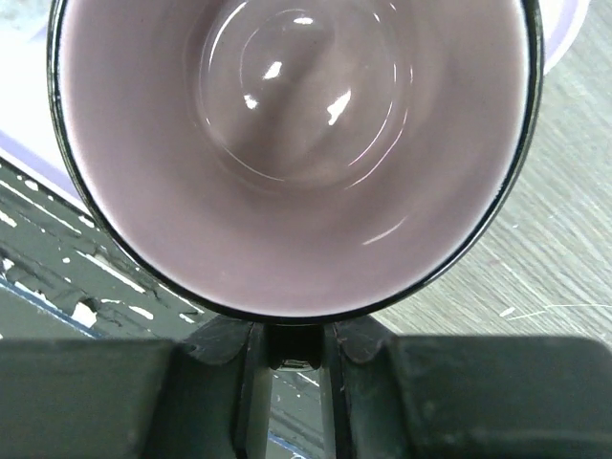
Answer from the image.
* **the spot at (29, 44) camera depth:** 6.5 inches.
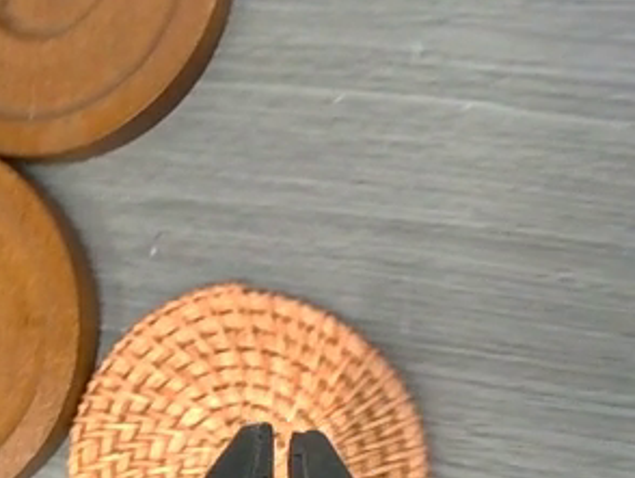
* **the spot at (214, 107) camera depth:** 9.5 inches.
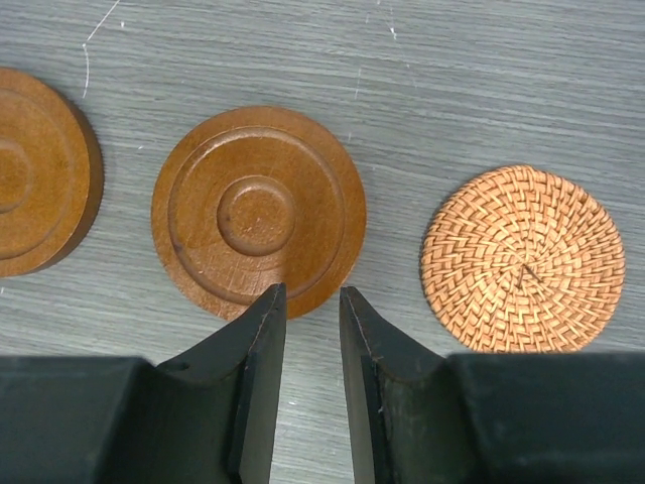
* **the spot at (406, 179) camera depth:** 8.0 inches.
